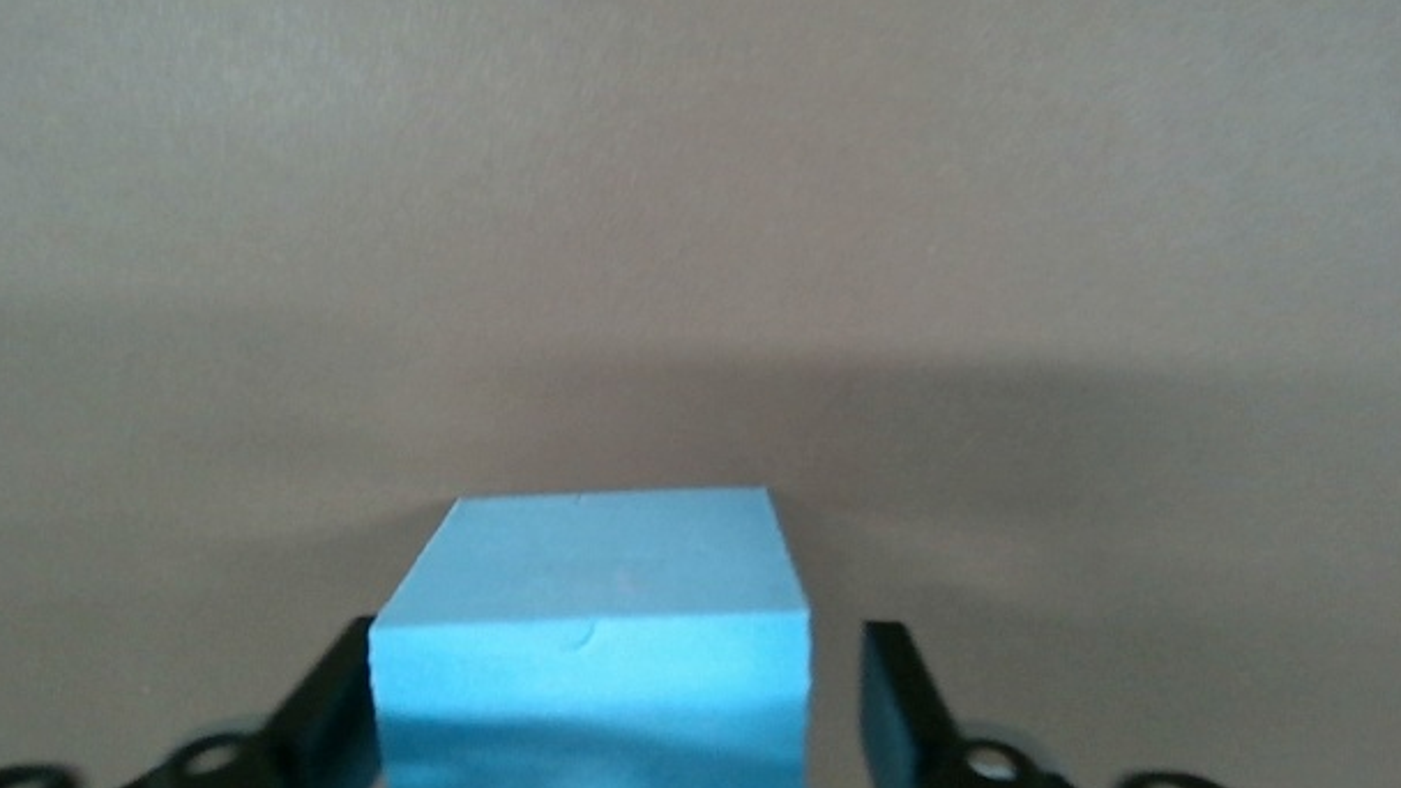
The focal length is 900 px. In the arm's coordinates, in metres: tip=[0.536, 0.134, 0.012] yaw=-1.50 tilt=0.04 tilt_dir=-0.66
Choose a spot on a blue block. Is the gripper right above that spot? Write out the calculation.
Blue block: pixel (588, 692)
Going straight down, the gripper lands at: (638, 650)
Offset right in the image ≈ -0.005 m
Offset up in the image ≈ 0.012 m (as if seen from straight overhead; perspective puts the point's pixel below the landing spot)
Image right, in the arm's axes = (cos(yaw), sin(yaw)) = (cos(-1.50), sin(-1.50)) = (0.071, -0.997)
Image up, in the arm's axes = (-sin(yaw), cos(yaw)) = (0.997, 0.071)
Move = offset right * image right + offset up * image up = -0.005 * (0.071, -0.997) + 0.012 * (0.997, 0.071) = (0.012, 0.006) m
Goal = tip + move = (0.536, 0.134) + (0.012, 0.006) = (0.548, 0.140) m
Length of the move = sqrt(0.012^2 + 0.006^2) = 0.013 m
Lined up (within 0.02 m)? 0.013 < 0.02, so yes
